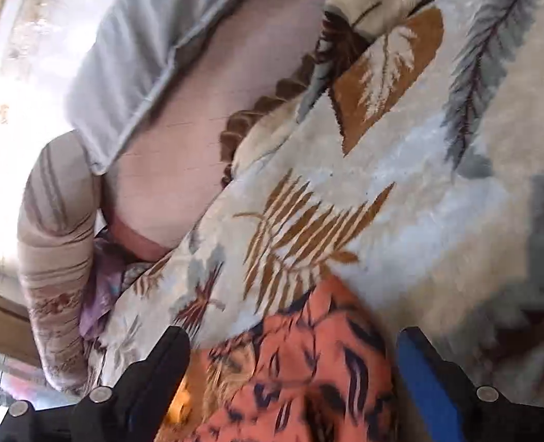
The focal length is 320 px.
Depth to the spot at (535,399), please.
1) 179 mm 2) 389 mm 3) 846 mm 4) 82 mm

4) 82 mm

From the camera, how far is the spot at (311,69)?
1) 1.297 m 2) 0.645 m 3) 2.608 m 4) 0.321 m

4) 0.321 m

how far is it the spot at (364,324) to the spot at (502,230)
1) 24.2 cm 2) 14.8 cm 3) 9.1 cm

3) 9.1 cm

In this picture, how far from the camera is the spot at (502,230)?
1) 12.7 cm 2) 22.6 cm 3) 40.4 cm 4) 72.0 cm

1) 12.7 cm

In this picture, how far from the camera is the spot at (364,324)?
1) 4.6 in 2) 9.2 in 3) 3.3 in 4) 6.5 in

4) 6.5 in

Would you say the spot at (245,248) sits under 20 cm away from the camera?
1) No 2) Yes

1) No

